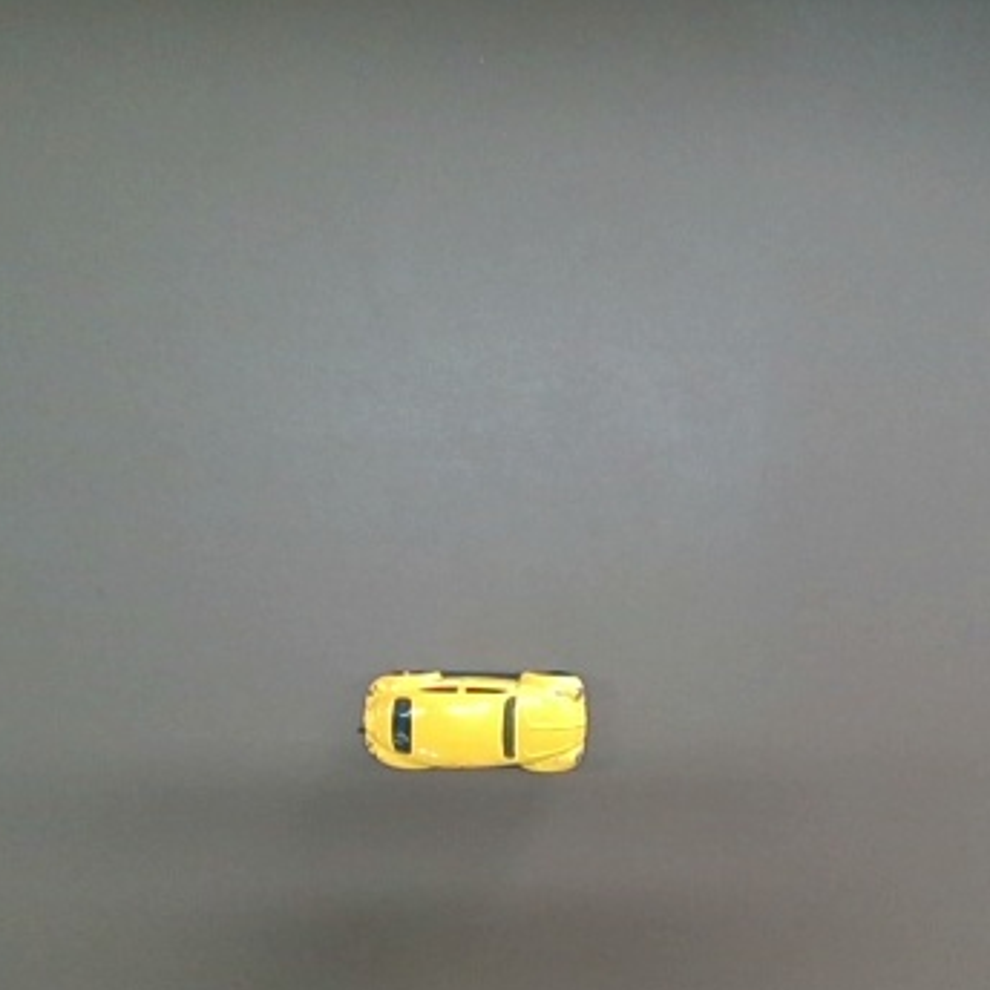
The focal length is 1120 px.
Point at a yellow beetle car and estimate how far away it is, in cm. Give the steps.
Location: (421, 718)
Edge pixels: (364, 722), (585, 722)
Span in pixels = 585 - 364 = 221 px
Real span ≈ 10.6 cm
Distance = focal length * real span / span in pixels = 1120 * 10.6 / 221 = 53.7 cm
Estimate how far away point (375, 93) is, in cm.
52.3
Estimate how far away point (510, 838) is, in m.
0.56
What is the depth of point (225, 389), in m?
0.53
